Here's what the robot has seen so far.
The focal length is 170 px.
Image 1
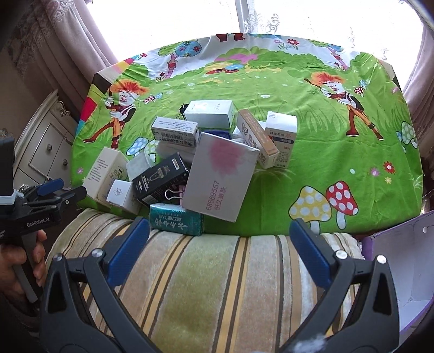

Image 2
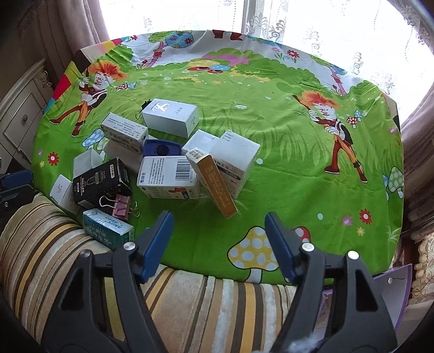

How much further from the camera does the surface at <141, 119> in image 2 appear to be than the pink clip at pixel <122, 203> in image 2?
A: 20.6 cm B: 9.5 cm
B
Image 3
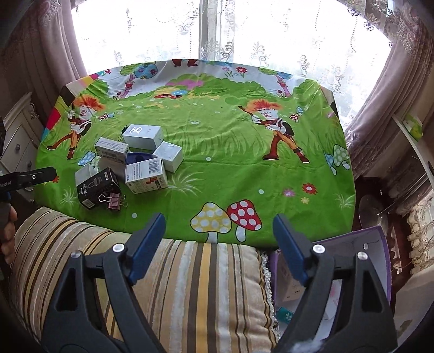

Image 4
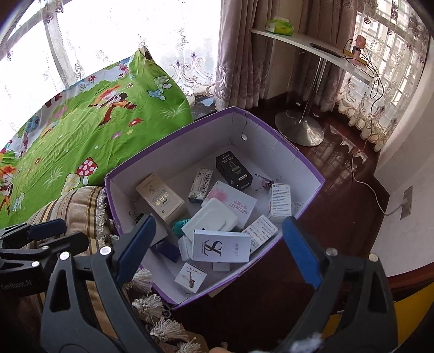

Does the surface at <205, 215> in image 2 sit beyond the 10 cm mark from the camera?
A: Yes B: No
A
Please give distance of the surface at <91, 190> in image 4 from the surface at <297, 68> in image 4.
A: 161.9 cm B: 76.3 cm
A
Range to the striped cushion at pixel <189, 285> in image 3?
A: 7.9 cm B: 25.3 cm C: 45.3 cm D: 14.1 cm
D
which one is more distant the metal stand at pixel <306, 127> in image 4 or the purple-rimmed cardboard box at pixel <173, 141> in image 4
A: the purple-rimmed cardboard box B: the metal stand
B
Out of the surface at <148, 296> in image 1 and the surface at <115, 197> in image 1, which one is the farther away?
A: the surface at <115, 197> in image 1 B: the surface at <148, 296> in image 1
A
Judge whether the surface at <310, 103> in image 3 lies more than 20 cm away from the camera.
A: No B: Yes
B
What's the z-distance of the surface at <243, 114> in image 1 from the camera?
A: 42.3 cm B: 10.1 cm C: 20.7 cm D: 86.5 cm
C
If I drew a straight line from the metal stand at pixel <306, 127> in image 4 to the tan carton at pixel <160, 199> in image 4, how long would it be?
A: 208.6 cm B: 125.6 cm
B
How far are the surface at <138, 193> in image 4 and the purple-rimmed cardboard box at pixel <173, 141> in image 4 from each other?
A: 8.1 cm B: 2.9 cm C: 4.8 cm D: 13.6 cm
D
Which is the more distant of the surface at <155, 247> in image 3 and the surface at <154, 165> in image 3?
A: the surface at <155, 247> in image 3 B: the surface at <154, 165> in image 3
B
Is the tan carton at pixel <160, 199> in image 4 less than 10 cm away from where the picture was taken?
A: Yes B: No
B
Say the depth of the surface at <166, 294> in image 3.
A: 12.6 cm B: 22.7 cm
A
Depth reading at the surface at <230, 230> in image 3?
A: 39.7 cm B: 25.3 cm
B
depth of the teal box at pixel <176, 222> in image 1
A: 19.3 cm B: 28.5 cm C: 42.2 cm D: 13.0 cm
A
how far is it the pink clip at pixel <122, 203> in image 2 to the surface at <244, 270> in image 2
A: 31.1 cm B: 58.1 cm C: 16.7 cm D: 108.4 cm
C
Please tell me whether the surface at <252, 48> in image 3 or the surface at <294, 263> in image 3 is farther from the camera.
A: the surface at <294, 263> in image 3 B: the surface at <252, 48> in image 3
B
